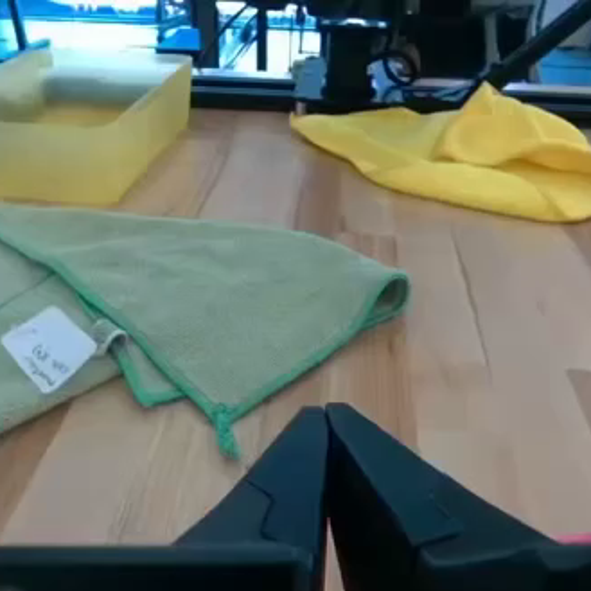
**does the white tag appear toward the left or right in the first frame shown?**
Left.

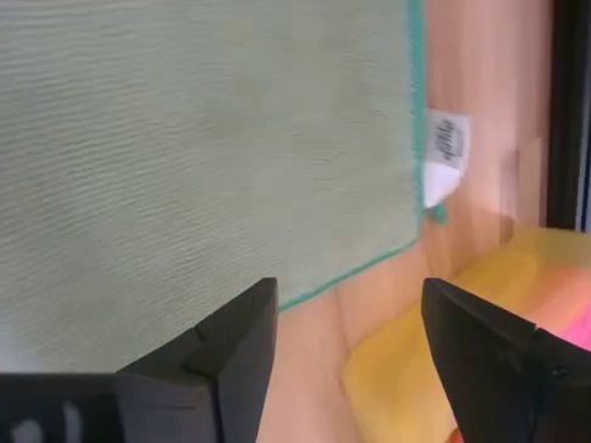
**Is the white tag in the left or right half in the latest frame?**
Right.

